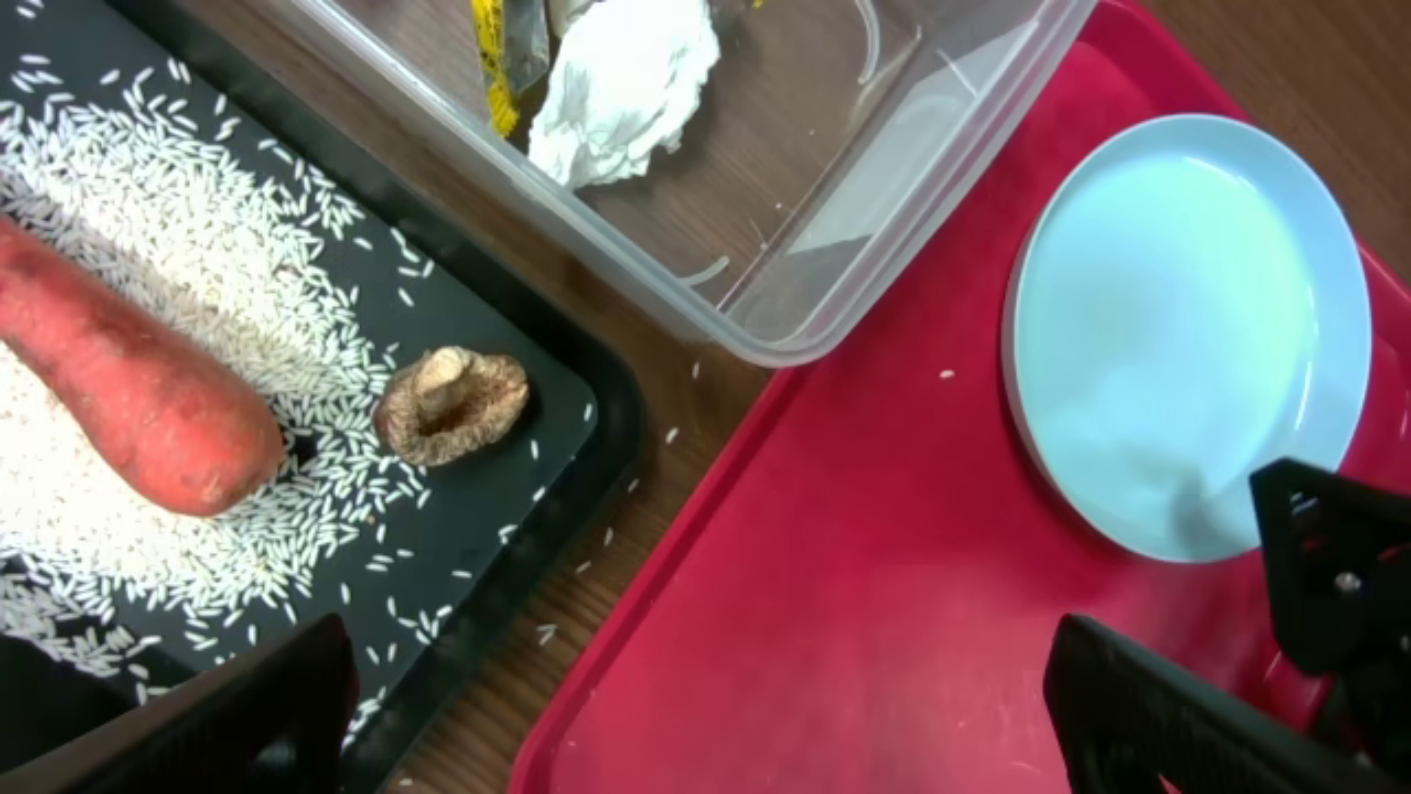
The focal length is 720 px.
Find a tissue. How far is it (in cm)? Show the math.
Position in the image: (629, 78)
Endpoints: (554, 65), (693, 115)
Size in pixels = √((693 - 554)² + (115 - 65)²) = 148 px
True size ≈ 4.7 cm
Depth = focal length · true size / size in pixels = 720 · 4.7 / 148 = 22.9 cm
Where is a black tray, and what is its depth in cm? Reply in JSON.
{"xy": [563, 475], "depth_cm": 25.0}
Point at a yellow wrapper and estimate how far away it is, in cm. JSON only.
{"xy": [492, 45], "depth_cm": 20.0}
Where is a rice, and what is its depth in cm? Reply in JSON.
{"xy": [243, 243], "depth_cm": 22.3}
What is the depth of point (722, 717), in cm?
26.6
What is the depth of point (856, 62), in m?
0.28
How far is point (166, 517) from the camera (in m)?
0.22
